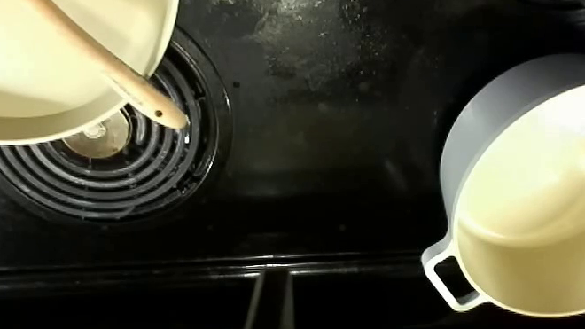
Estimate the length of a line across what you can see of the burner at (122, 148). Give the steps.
True span ≈ 21.9 cm
Edge pixels: (25, 203), (223, 92)
Apparent span = √((223 − 25)² + (203 − 92)²) = 227 px
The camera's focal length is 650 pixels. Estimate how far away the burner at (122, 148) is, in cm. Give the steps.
Distance from the camera = focal length × true span ÷ apparent span = 650 × 21.9 ÷ 227 = 62.7 cm
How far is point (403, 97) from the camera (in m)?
0.62
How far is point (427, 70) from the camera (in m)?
0.61
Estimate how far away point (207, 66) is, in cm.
57.5
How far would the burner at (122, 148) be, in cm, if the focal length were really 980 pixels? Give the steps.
Distance from the camera = focal length × true span ÷ apparent span = 980 × 21.9 ÷ 227 = 94.5 cm
